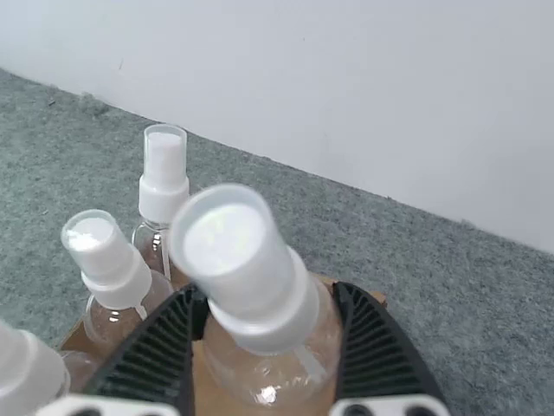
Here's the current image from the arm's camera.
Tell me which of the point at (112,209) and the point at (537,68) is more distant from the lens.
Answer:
point at (112,209)
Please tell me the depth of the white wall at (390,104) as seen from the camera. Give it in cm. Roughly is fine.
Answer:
30
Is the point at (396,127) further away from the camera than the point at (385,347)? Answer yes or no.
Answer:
yes
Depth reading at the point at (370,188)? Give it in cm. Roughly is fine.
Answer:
36
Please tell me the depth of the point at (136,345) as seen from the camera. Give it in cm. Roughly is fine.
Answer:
9
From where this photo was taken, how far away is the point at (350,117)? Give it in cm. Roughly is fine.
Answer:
33
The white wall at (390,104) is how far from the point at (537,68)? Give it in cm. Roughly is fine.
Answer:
10
